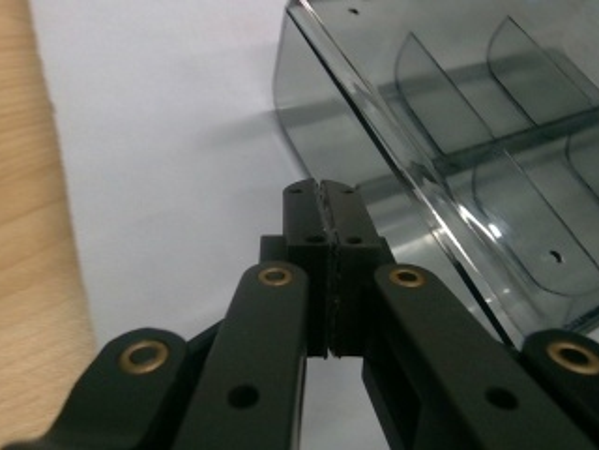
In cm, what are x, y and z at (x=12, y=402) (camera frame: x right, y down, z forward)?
(-8.8, 5.4, 12.2)

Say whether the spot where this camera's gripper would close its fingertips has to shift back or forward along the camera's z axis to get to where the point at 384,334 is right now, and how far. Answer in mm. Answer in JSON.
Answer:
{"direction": "back", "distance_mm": 37}

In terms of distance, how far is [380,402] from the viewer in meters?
0.07

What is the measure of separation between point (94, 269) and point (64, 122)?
0.06 m

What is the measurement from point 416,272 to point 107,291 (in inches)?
3.71

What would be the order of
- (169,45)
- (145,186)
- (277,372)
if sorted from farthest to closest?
(169,45) > (145,186) > (277,372)

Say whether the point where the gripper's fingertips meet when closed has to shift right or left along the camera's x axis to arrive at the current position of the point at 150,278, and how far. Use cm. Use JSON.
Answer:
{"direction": "left", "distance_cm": 5.0}

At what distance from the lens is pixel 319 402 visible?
122mm

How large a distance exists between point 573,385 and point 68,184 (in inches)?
5.81

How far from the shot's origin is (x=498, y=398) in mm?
53

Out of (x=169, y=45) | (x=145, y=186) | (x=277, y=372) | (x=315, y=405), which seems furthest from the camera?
(x=169, y=45)

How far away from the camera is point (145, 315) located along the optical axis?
0.404ft

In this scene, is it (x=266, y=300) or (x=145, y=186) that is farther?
(x=145, y=186)

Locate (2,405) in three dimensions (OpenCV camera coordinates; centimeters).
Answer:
(-9.1, 5.5, 12.1)

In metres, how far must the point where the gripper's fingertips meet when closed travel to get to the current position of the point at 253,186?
0.05

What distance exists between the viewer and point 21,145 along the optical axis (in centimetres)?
15.9

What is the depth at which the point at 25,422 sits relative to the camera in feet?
0.40

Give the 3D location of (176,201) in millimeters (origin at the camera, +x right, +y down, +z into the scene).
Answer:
(-44, -8, 143)

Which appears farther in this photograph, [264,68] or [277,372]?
[264,68]

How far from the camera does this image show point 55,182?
0.505ft

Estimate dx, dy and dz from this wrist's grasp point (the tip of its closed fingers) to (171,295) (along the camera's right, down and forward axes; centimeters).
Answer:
(-4.3, 2.7, 2.0)

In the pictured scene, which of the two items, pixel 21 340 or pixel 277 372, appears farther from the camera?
pixel 21 340

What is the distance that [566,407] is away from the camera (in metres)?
0.05

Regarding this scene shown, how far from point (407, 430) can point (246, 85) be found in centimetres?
15.0

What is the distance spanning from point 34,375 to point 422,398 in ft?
0.41

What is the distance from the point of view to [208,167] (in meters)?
0.15

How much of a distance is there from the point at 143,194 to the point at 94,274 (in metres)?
0.03
